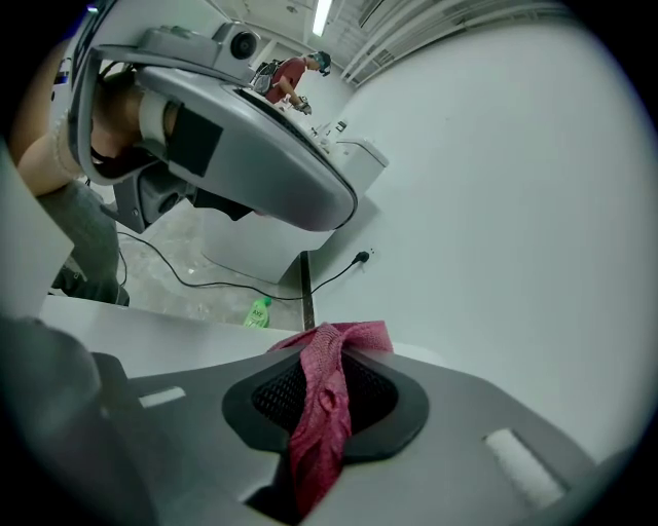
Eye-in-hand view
Estimate the real-world distance between the spot at pixel x=422, y=177 and the spot at pixel x=289, y=162.
Answer: 22.4 in
Estimate the real-world distance between the spot at pixel x=386, y=222 and the spot at pixel x=468, y=285.
Answer: 13.2 in
Estimate the real-world distance between the spot at pixel x=215, y=215 and the spot at pixel x=452, y=316.
Answer: 29.2 in
Verify: the spot at pixel x=452, y=316 has smaller depth from the camera than the spot at pixel x=422, y=177.
Answer: Yes
